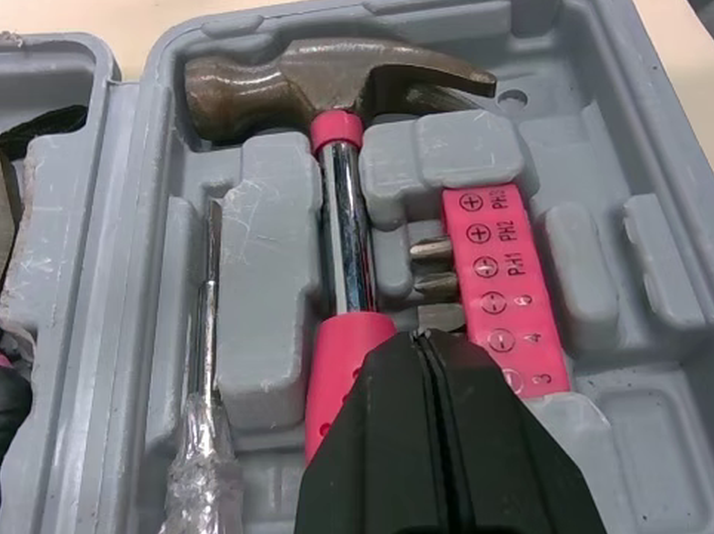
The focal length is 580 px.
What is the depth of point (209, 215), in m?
0.132
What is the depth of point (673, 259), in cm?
11.1
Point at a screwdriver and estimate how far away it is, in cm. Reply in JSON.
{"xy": [203, 522], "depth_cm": 10.1}
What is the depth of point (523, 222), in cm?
11.8
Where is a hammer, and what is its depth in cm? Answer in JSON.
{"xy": [332, 93], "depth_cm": 13.9}
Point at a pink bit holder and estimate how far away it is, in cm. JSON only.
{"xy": [504, 286], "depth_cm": 11.1}
